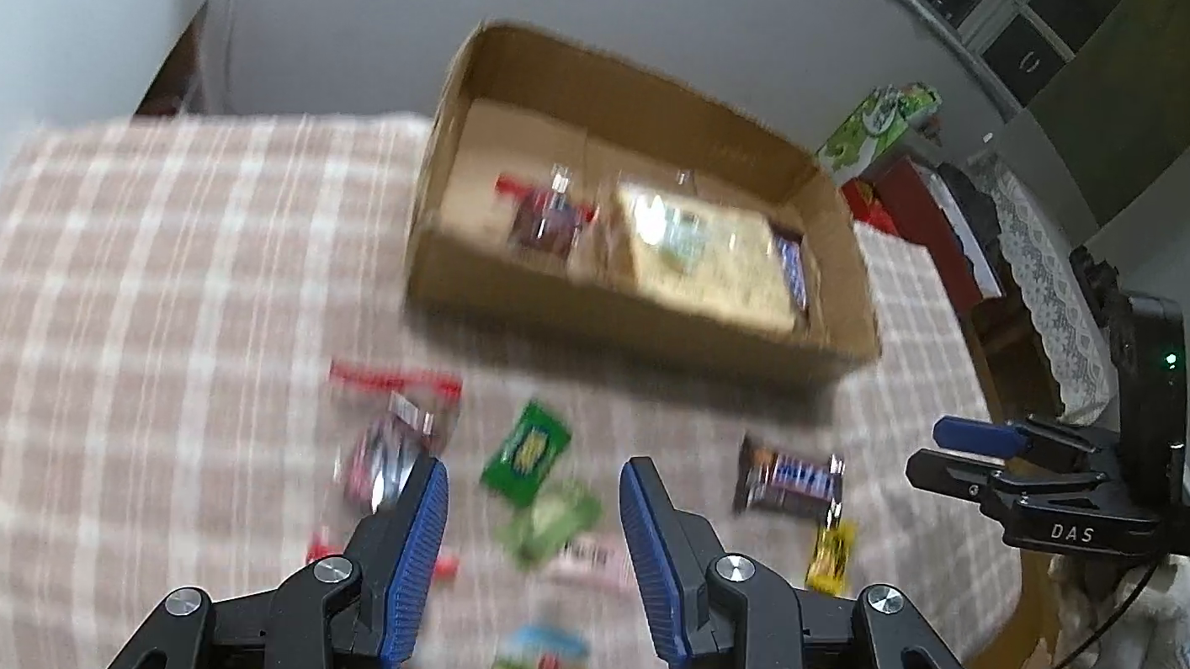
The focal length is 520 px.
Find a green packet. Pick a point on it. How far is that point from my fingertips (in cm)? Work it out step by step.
Where the fingertips would meet: pixel (533, 472), depth ≈ 13.1 cm
Green packet: pixel (541, 437), depth ≈ 22.1 cm
Forward = object depth − fingertip depth = 22.1 − 13.1 = 9.0 cm
Right of the fingertips ≈ 0.3 cm
Down from the fingertips ≈ 0.8 cm
Straight-line distance = √(forward² + right² + down²) = √(9.0² + 0.3² + 0.8²) = 9.0 cm
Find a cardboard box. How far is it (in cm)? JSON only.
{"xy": [532, 102], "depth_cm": 30.2}
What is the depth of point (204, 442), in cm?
17.5
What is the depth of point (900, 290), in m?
0.40
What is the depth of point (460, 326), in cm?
23.6
